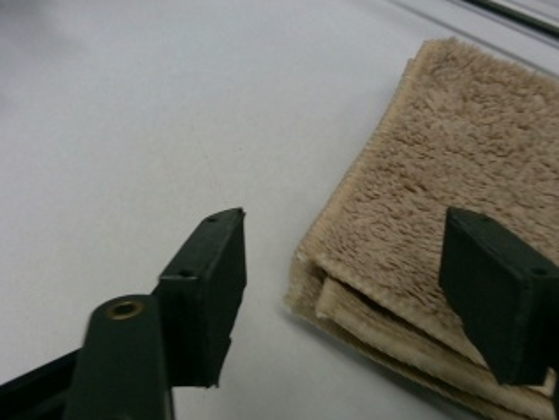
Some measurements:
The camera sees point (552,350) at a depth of 0.064 metres.
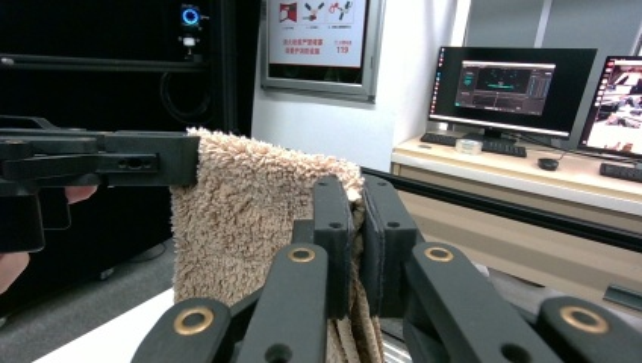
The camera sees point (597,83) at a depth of 1.243 metres.
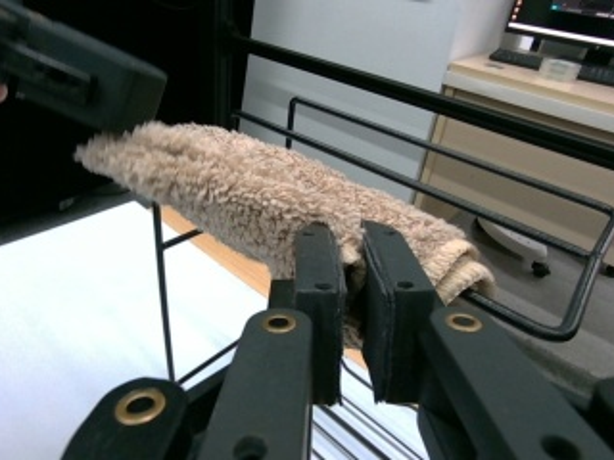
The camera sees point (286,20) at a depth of 1.542 metres.
